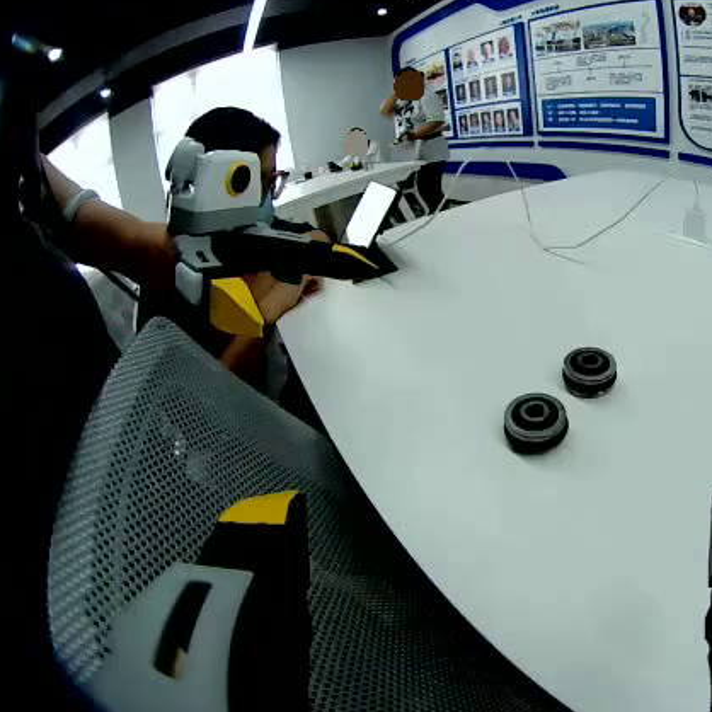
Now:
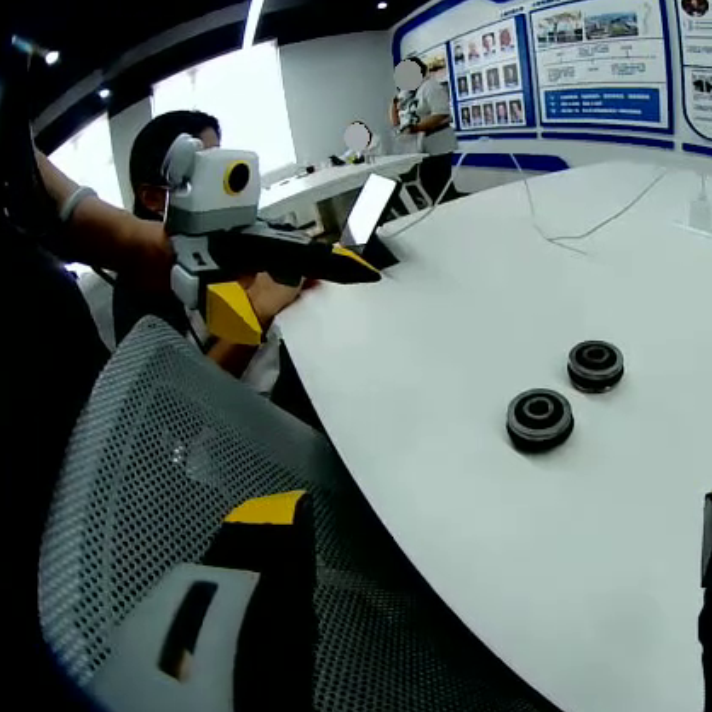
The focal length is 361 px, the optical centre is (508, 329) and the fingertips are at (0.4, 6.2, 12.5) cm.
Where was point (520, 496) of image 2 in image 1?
[516, 497]
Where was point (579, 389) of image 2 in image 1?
[574, 393]
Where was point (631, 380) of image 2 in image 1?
[624, 385]
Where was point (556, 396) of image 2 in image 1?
[551, 399]
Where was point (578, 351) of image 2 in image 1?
[572, 357]
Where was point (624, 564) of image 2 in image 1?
[619, 560]
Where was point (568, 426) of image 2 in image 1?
[563, 429]
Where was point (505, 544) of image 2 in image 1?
[503, 541]
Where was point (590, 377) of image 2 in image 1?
[584, 382]
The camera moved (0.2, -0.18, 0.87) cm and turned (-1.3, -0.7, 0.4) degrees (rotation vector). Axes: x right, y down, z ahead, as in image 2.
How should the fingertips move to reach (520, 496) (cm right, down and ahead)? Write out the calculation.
Same point in image 1: (516, 497)
Lens distortion: small
Corrected for the turn = (516, 497) rotated by (1.3, 0.7, -0.4) degrees = (521, 487)
Disparity in y = 487 - 496 = -9 px, too small to triangulate
Depth ~ 19.3 cm
Right of the camera ~ 0.7 cm
Down from the camera ~ 9.7 cm
Offset = (right, down, depth) - fingertips = (0.7, 9.7, 19.3) - (0.4, 6.2, 12.5) = (0.3, 3.5, 6.8) cm
Between the fingers? no
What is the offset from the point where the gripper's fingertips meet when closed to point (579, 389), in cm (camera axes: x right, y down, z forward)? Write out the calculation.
Same point in image 1: (574, 393)
Lens distortion: small
Corrected for the turn = (574, 393) rotated by (1.3, 0.7, -0.4) degrees = (579, 384)
Disparity in y = 384 - 389 = -5 px, too small to triangulate
Depth ~ 26.0 cm
Right of the camera = (x - centre x) * depth / focal length = (579 - 508) * 26.0 / 361 = 5.1 cm
Down from the camera = (y - centre y) * depth / focal length = (389 - 329) * 26.0 / 361 = 4.3 cm
Offset = (right, down, depth) - fingertips = (5.1, 4.3, 26.0) - (0.4, 6.2, 12.5) = (4.7, -1.9, 13.5) cm
Between the fingers? no
